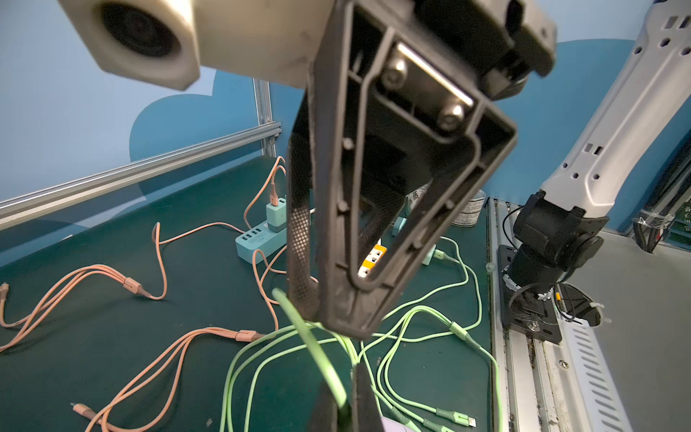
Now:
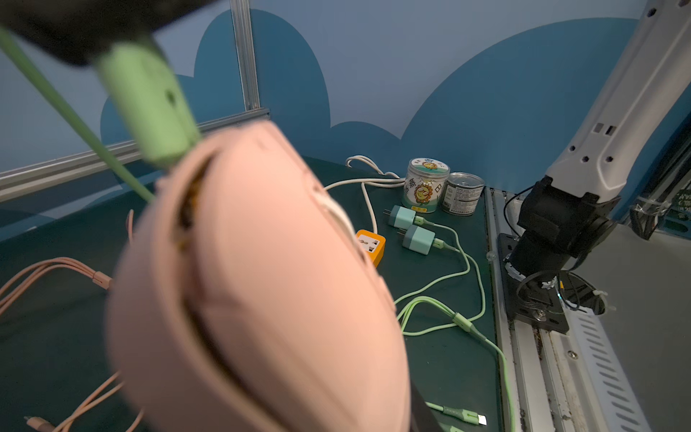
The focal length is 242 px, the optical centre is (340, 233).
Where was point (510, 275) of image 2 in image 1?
[508, 287]
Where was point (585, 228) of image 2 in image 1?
[571, 241]
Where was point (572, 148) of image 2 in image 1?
[565, 165]
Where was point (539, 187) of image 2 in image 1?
[533, 199]
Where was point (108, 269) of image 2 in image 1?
[136, 275]
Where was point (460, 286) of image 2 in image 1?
[458, 296]
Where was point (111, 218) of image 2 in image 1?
[137, 227]
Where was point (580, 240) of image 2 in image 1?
[566, 253]
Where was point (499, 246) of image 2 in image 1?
[499, 257]
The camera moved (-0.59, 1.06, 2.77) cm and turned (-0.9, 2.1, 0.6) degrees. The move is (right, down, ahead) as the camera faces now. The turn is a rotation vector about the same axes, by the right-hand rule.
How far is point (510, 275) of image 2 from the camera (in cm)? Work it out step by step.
Match in image 1: (508, 287)
Lens distortion: small
Without the rotation = (508, 287) rotated by (0.9, -2.1, -0.6) degrees = (495, 280)
Shift in x = 495 - 510 = -15 px
Pixels from centre = 495 - 340 = 155 px
Depth = (focal length * move right - pixels from centre * move ahead) / shift = (242 * (-0.59) - 155 * 2.77) / (-15) = (-142.78 - 429.35) / (-15) = -572.13 / (-15) = 38.1 cm
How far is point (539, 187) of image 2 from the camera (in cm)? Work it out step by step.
Match in image 1: (533, 199)
Lens distortion: small
Without the rotation = (533, 199) rotated by (0.9, -2.1, -0.6) degrees = (519, 194)
Shift in x = 519 - 539 = -20 px
Pixels from centre = 519 - 340 = 179 px
Depth = (focal length * move right - pixels from centre * move ahead) / shift = (242 * (-0.59) - 179 * 2.77) / (-20) = (-142.78 - 495.83) / (-20) = -638.61 / (-20) = 31.9 cm
